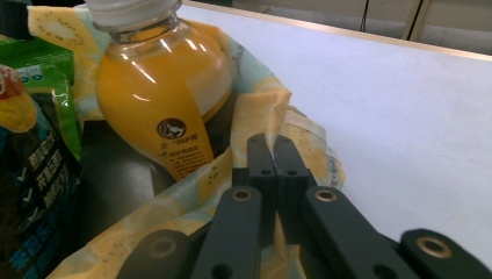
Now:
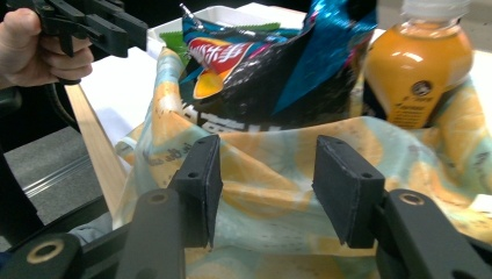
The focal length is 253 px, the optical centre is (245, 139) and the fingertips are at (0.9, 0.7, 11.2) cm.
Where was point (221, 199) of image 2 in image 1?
out of view
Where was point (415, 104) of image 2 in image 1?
[182, 146]
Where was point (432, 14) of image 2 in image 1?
[133, 19]
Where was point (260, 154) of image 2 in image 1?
out of view
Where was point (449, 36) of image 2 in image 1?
[174, 43]
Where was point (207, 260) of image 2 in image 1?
out of view
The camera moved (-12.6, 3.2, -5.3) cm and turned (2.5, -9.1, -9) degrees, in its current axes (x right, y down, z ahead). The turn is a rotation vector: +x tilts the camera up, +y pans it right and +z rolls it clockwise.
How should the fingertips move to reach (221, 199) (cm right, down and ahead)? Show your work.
In image 1: out of view, so can't triangulate
Depth by eye ≈ 13.8 cm
Right of the camera = (x - centre x) · depth / focal length = (221 - 245) · 13.8 / 253 = -1.3 cm
Down from the camera = (y - centre y) · depth / focal length = (199 - 139) · 13.8 / 253 = 3.3 cm
Offset = (right, down, depth) - fingertips = (-1.3, 3.3, 13.8) - (0.9, 0.7, 11.2) = (-2.2, 2.6, 2.6) cm
Would the fingertips close on that exact spot? no
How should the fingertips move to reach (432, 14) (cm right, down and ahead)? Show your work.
In image 1: (133, 19)
Lens distortion: small
Corrected for the turn = (133, 19) rotated by (-2.5, 9.1, 9) degrees = (197, 26)
Parallax in x = 197 - 432 = -235 px
Pixels from centre = 197 - 245 = -48 px
Depth = (focal length · move right - pixels from centre · move ahead) / parallax = (253 · (-12.6) - (-48) · (-5.3)) / (-235) = (-3187.8 - 254.4) / (-235) = -3442.2 / (-235) = 14.6 cm
Right of the camera = (x - centre x) · depth / focal length = (432 - 245) · 14.6 / 253 = 10.8 cm
Down from the camera = (y - centre y) · depth / focal length = (14 - 139) · 14.6 / 253 = -7.2 cm
Offset = (right, down, depth) - fingertips = (10.8, -7.2, 14.6) - (0.9, 0.7, 11.2) = (9.9, -7.9, 3.4) cm
Would the fingertips close on that exact spot? no
